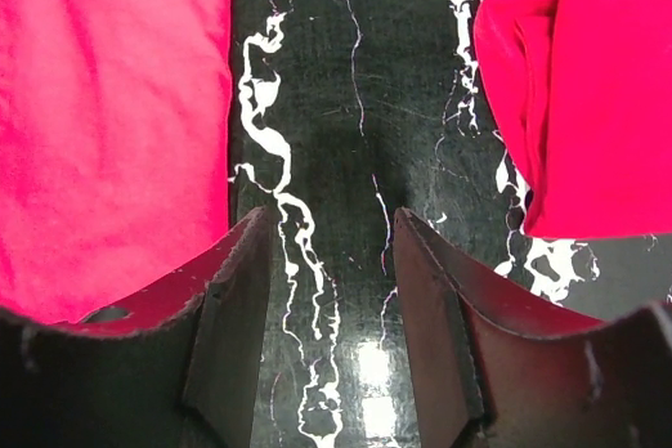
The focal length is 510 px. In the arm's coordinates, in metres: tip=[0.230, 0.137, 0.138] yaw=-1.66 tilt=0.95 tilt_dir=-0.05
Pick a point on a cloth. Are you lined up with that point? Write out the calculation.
Cloth: pixel (609, 54)
Going straight down, the gripper lands at: (345, 209)
Gap right in the image ≈ 0.134 m
Gap up in the image ≈ 0.076 m
Image right, in the arm's axes = (cos(yaw), sin(yaw)) = (cos(-1.66), sin(-1.66)) = (-0.089, -0.996)
Image up, in the arm's axes = (-sin(yaw), cos(yaw)) = (0.996, -0.089)
Move = gap right · image right + gap up · image up = 0.134 · (-0.089, -0.996) + 0.076 · (0.996, -0.089) = (0.064, -0.140) m
New position = tip + move = (0.230, 0.137) + (0.064, -0.140) = (0.294, -0.003) m
Length of the move = √(0.064² + (-0.140)²) = 0.154 m
Lined up (within 0.02 m)? 0.154 ≥ 0.02, so no
